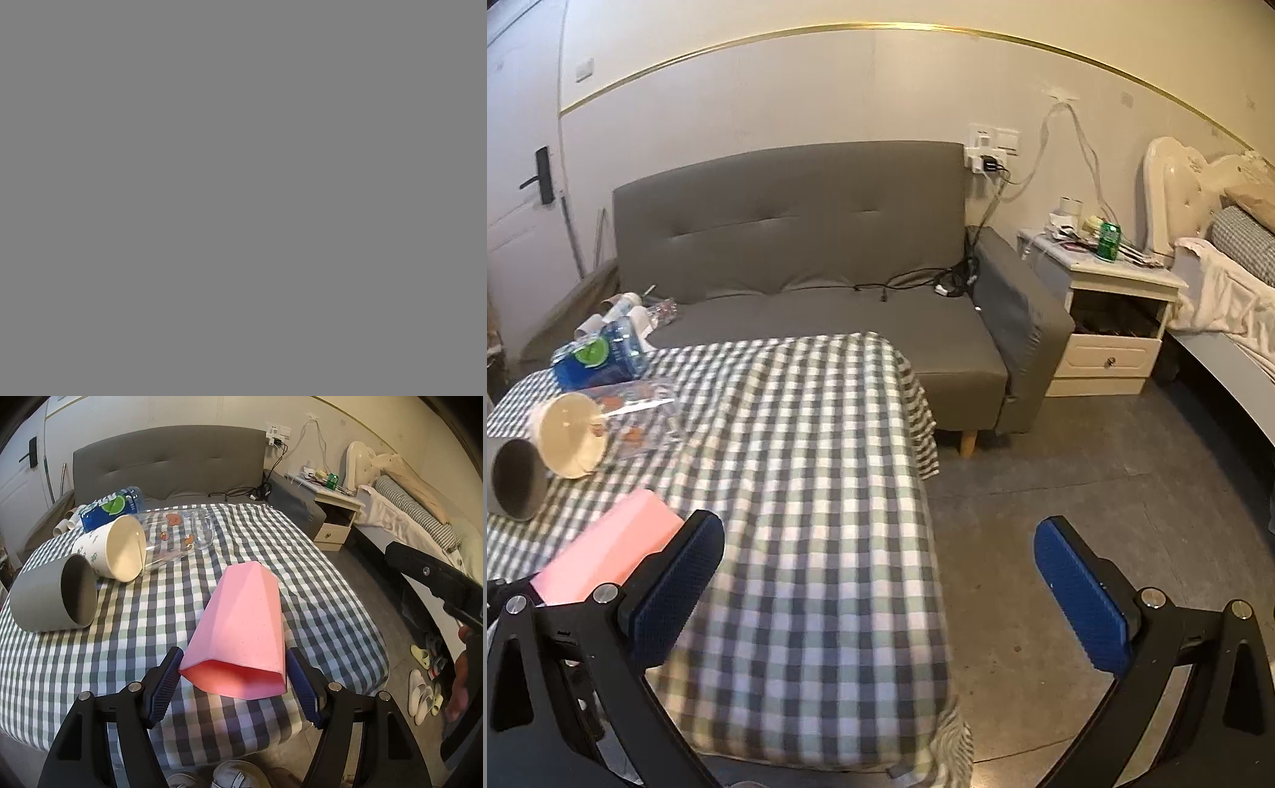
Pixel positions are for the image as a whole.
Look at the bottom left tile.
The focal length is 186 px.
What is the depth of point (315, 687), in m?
0.072
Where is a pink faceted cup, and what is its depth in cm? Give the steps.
Pixel: (242, 625)
Endpoints: (194, 633), (283, 629)
Size in the image = √((283 - 194)² + (633 - 629)²) = 89 px
Physical size ≈ 5.3 cm
Distance from the camera = focal length · physical size / size in the image = 186 · 5.3 / 89 = 11.1 cm
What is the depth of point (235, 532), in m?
0.278
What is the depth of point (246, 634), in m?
0.098
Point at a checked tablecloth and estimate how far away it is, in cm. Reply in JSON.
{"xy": [151, 631], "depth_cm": 15.6}
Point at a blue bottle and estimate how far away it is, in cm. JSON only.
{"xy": [112, 508], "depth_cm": 21.4}
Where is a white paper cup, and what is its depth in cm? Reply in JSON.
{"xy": [112, 551], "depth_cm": 14.7}
